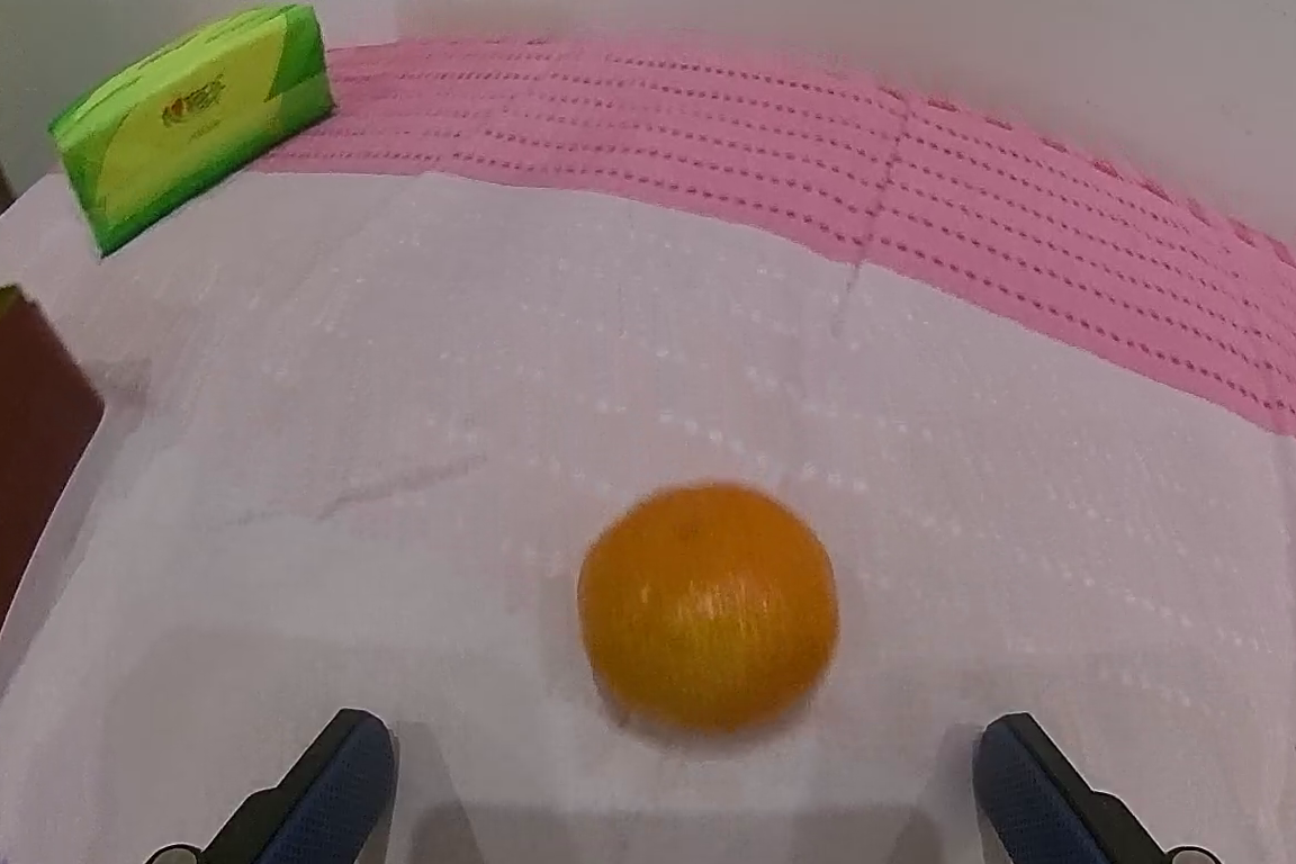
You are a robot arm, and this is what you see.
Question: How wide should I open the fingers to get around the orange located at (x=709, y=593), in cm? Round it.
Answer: around 4 cm

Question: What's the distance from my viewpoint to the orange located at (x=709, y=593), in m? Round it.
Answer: around 0.09 m

